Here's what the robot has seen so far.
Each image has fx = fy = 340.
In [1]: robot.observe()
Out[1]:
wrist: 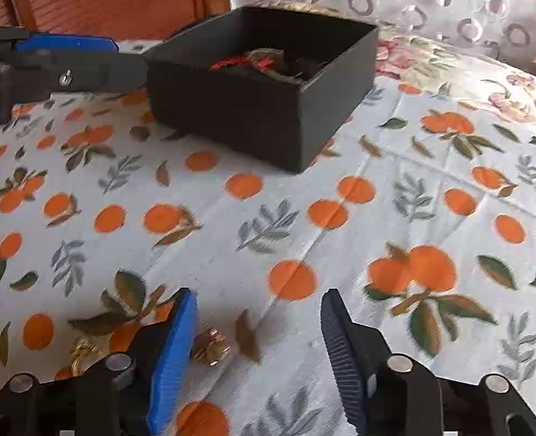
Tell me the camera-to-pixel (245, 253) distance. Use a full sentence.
Seen from the camera, pixel (245, 253) lies at a depth of 6.3 inches.
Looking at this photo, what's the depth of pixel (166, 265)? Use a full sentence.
The estimated depth of pixel (166, 265) from the camera is 6.2 inches.
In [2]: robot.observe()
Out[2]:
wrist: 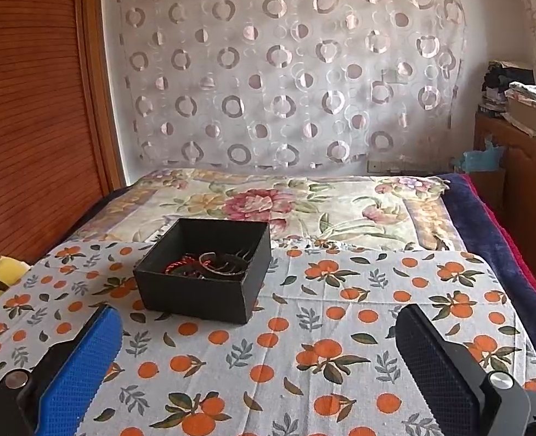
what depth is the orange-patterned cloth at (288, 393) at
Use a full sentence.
From the lens, the orange-patterned cloth at (288, 393) is about 10.2 inches away.
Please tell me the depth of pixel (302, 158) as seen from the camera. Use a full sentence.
From the viewpoint of this photo, pixel (302, 158) is 85.9 inches away.
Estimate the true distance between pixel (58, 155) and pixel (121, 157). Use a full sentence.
The distance separating pixel (58, 155) and pixel (121, 157) is roughly 51.9 inches.
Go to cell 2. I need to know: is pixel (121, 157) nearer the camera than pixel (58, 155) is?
no
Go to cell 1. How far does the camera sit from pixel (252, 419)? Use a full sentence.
Pixel (252, 419) appears at a camera distance of 4.3 inches.
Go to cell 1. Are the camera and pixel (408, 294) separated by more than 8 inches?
no
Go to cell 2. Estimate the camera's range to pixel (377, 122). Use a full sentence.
Pixel (377, 122) is at a depth of 78.8 inches.
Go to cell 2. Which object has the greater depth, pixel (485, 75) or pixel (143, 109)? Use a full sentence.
Comparing pixel (143, 109) and pixel (485, 75), the more distant object is pixel (143, 109).
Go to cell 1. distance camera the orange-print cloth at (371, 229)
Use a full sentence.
Measured from the camera, the orange-print cloth at (371, 229) is 6.5 inches away.
